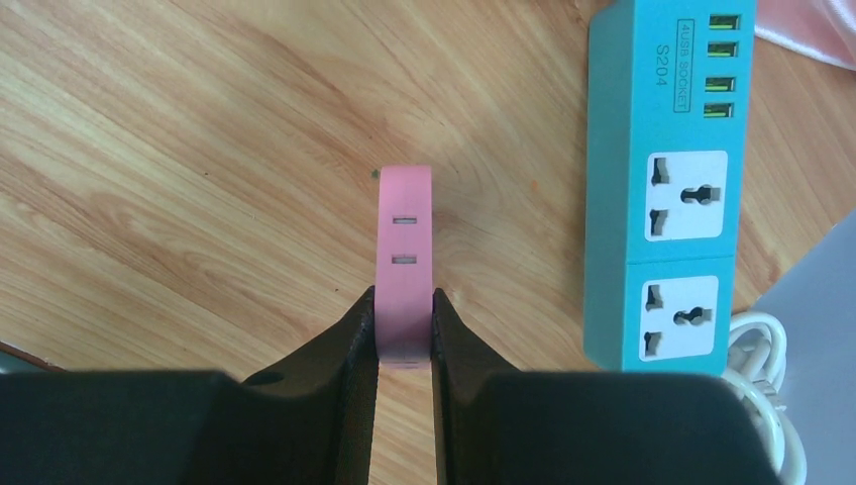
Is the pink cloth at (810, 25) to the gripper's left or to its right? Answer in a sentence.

For alignment with the pink cloth at (810, 25), the direction of travel is right.

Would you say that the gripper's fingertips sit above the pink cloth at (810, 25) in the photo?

No.

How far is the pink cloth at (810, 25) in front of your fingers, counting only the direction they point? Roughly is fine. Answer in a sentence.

The along-axis distance from the fingertips to the pink cloth at (810, 25) works out to 11 cm.

